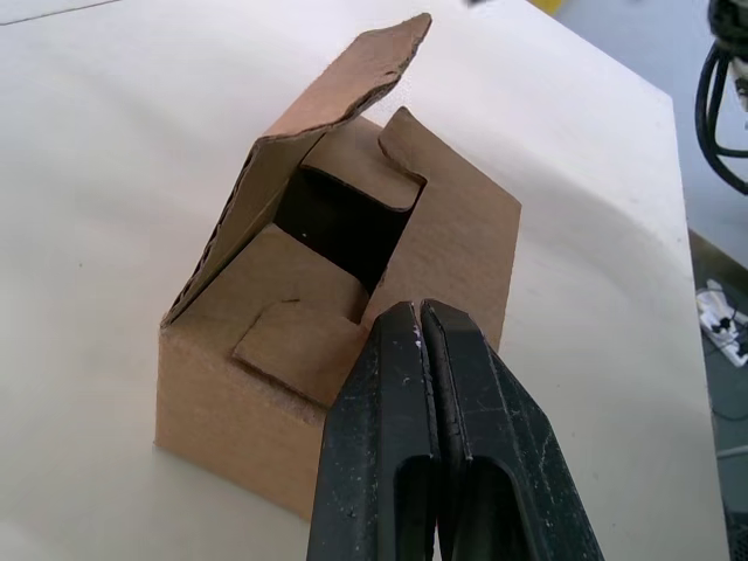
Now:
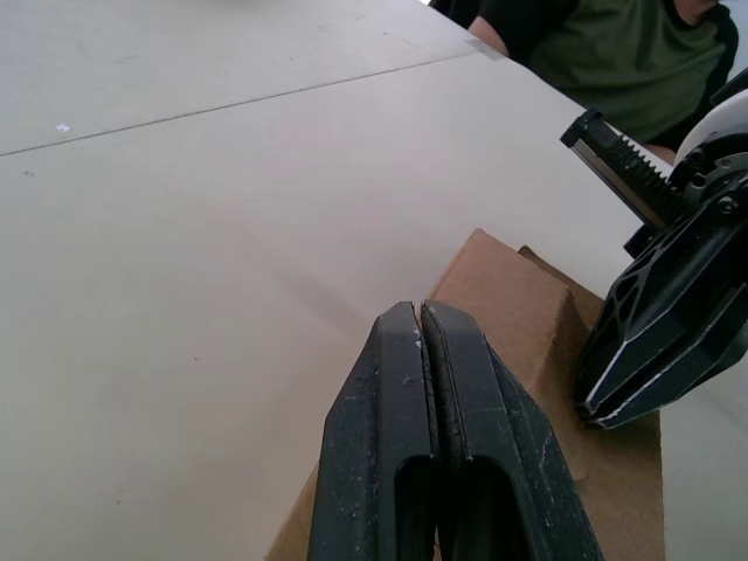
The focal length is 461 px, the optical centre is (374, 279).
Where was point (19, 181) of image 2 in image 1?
out of view
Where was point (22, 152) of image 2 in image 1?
out of view
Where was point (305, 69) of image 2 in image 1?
out of view
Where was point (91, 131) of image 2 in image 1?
out of view
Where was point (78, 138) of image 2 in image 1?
out of view
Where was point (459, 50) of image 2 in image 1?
out of view
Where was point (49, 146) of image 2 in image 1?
out of view
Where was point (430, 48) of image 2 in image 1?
out of view
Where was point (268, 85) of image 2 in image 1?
out of view
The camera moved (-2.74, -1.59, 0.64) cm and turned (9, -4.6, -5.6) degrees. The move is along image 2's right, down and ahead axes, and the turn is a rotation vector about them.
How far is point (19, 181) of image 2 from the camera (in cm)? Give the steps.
In image 1: out of view, so can't triangulate
Depth ≈ 18.7 cm
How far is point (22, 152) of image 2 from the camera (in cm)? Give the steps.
In image 1: out of view, so can't triangulate
Depth ≈ 19.8 cm
